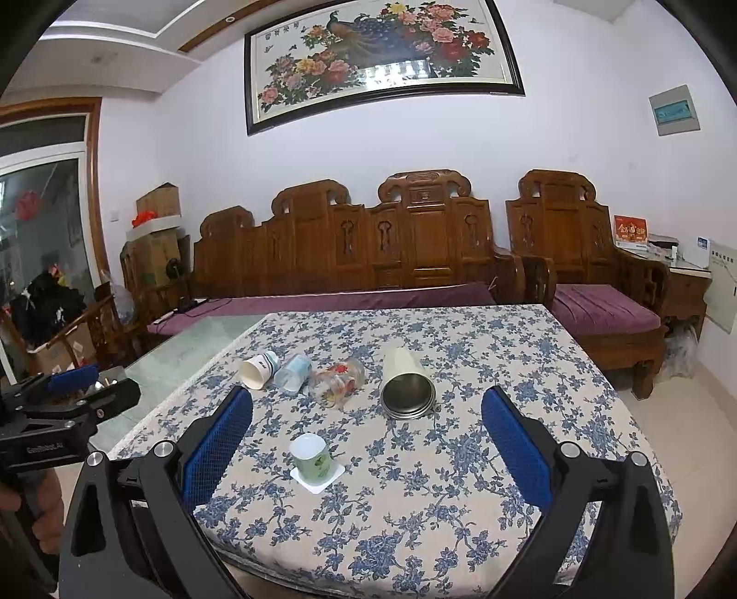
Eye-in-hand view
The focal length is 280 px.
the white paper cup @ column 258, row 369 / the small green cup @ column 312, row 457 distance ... 30.0cm.
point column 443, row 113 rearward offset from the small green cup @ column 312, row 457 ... 98.5cm.
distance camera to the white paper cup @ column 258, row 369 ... 56.6cm.
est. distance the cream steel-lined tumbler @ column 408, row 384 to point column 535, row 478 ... 42.4cm.
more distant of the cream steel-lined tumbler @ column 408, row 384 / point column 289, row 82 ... Point column 289, row 82.
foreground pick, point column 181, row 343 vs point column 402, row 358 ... Point column 402, row 358.
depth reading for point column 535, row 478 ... 6.3cm.
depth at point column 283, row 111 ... 148.6cm.
